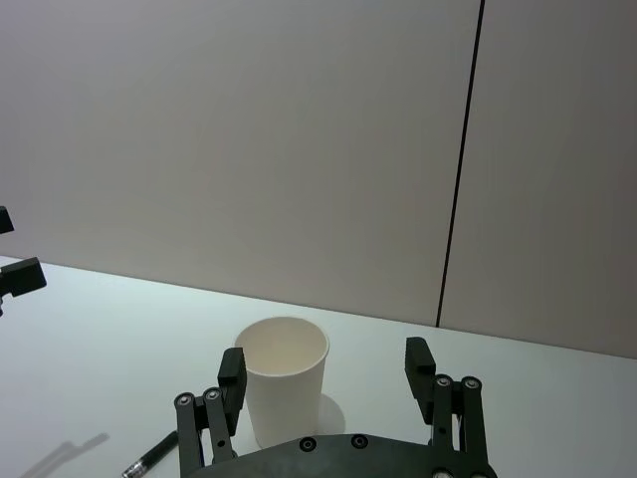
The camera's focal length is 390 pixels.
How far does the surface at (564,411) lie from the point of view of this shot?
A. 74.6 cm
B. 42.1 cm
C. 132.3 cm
B
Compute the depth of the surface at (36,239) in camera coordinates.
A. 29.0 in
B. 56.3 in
A
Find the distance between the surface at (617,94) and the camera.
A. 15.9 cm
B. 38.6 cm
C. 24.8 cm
B
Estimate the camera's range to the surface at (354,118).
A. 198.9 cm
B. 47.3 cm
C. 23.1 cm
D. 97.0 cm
B
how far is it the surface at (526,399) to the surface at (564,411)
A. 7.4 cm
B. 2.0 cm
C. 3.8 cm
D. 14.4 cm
C
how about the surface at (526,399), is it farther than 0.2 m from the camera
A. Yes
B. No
A
